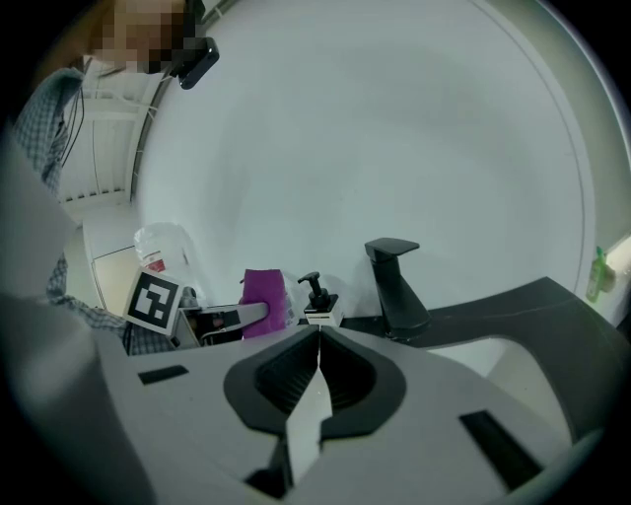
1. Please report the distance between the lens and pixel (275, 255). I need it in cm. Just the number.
40.3
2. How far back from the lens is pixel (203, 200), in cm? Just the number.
48.5
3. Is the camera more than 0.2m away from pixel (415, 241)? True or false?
True.
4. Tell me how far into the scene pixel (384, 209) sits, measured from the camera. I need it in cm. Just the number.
26.5
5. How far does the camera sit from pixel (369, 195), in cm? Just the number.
26.9
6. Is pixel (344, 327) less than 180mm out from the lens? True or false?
False.
